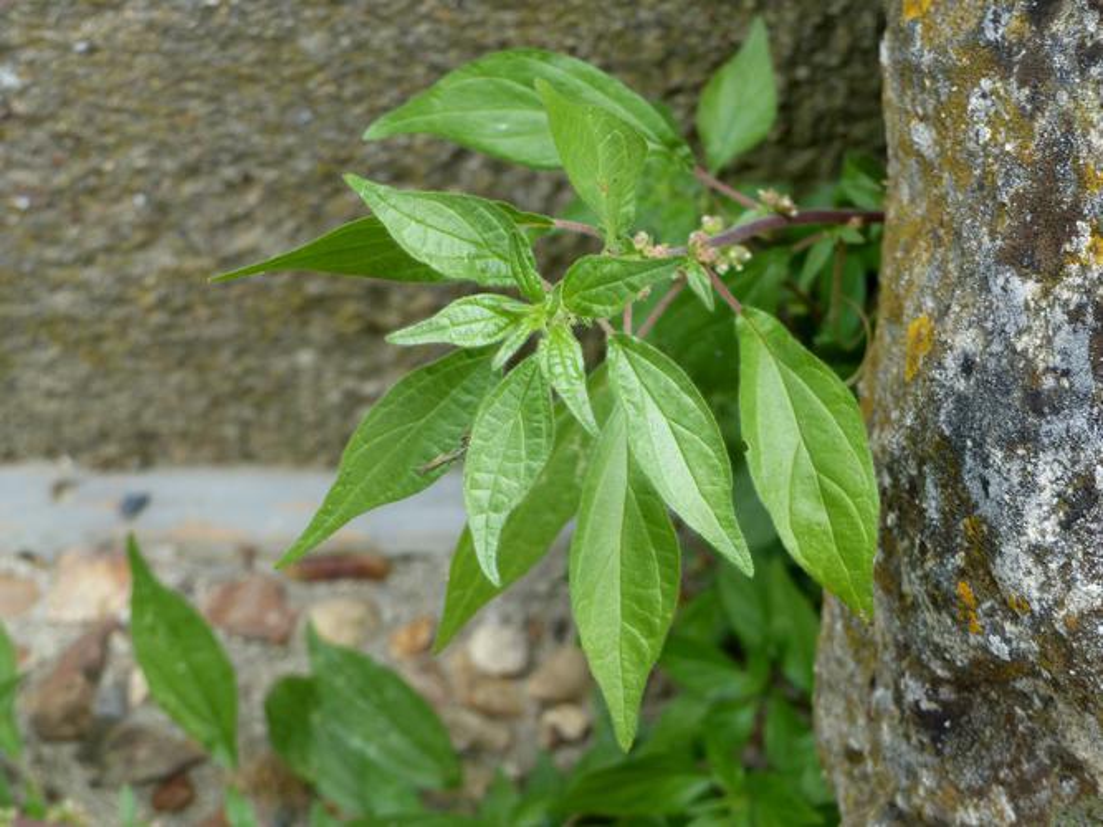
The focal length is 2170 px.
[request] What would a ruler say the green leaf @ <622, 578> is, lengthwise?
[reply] ~53 mm.
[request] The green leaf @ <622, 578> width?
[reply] ~17 mm.
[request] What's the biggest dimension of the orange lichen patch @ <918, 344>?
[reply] ~11 mm.
